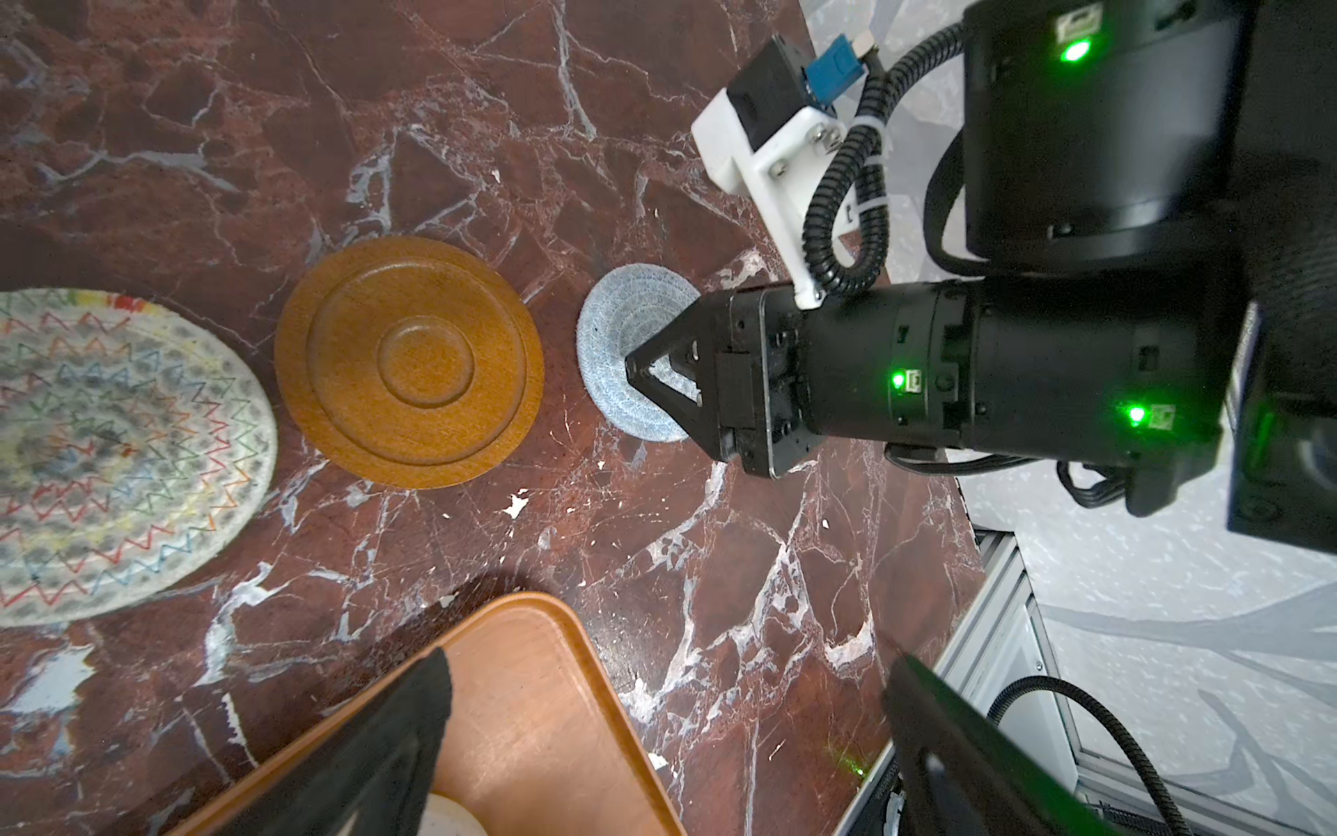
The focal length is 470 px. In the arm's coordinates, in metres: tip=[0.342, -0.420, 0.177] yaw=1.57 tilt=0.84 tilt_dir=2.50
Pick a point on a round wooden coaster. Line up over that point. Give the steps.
Round wooden coaster: pixel (406, 341)
Where the gripper would land: (476, 581)
Gap right in the image ~ -0.039 m
Gap up in the image ~ 0.104 m
Image right, in the arm's axes = (cos(yaw), sin(yaw)) = (cos(1.57), sin(1.57)) = (0.001, 1.000)
Image up, in the arm's axes = (-sin(yaw), cos(yaw)) = (-1.000, 0.001)
Move = gap right * image right + gap up * image up = -0.039 * (0.001, 1.000) + 0.104 * (-1.000, 0.001) = (-0.104, -0.039) m
New position = tip + move = (0.342, -0.420) + (-0.104, -0.039) = (0.238, -0.459) m
Distance to move = sqrt((-0.104)**2 + (-0.039)**2) = 0.111 m
Lined up before moving (within 0.02 m)? 0.111 >= 0.02, so no
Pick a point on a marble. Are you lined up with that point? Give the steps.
Marble: pixel (225, 137)
Where the gripper would land: (476, 581)
Gap right in the image ~ -0.110 m
Gap up in the image ~ 0.175 m
Image right, in the arm's axes = (cos(yaw), sin(yaw)) = (cos(1.57), sin(1.57)) = (0.001, 1.000)
Image up, in the arm's axes = (-sin(yaw), cos(yaw)) = (-1.000, 0.001)
Move = gap right * image right + gap up * image up = -0.110 * (0.001, 1.000) + 0.175 * (-1.000, 0.001) = (-0.175, -0.110) m
New position = tip + move = (0.342, -0.420) + (-0.175, -0.110) = (0.167, -0.530) m
Distance to move = sqrt((-0.175)**2 + (-0.110)**2) = 0.207 m
Lined up (within 0.02 m)? 0.207 >= 0.02, so no
